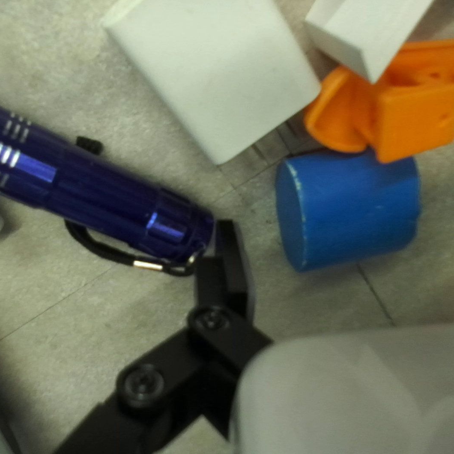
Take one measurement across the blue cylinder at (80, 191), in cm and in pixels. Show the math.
Actual size ≈ 2.2 cm
Edge pixels: (68, 219), (96, 155)
Apparent size = √((96 − 68)² + (219 − 155)²) = 70 px
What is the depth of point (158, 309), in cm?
20.6
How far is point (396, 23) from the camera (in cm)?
10.8
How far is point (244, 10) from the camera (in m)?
0.117
